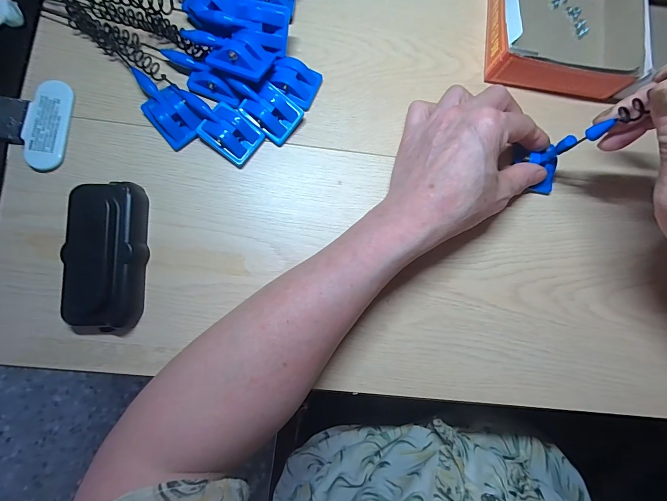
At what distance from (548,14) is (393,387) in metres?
0.372

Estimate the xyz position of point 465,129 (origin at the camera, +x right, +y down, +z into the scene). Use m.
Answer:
(0.088, -0.080, 0.215)

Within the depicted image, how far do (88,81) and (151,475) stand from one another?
0.970ft

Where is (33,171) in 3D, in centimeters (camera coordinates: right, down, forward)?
(-23.7, -6.2, 25.5)

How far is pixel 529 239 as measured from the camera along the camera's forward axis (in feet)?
0.904

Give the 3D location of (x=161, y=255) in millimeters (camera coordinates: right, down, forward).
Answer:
(-138, 4, 258)

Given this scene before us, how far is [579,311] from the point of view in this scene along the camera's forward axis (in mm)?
272

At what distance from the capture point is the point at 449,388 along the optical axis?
0.258 metres

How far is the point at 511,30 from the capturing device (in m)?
0.265

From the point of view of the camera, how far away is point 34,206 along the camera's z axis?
254 millimetres

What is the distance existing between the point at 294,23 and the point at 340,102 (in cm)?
8.5

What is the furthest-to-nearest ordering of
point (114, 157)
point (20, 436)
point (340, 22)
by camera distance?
point (20, 436)
point (340, 22)
point (114, 157)

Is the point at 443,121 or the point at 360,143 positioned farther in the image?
the point at 360,143

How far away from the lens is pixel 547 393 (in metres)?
0.262

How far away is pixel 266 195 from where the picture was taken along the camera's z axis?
266 millimetres

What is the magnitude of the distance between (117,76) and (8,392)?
3.496 ft

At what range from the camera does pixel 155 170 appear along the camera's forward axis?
263 mm

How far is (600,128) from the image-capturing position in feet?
0.704

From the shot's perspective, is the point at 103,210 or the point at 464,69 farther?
the point at 464,69

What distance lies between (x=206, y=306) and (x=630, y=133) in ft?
1.040

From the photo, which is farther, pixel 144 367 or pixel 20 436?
pixel 20 436

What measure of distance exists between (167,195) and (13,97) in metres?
0.143

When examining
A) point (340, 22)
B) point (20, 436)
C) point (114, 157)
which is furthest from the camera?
point (20, 436)
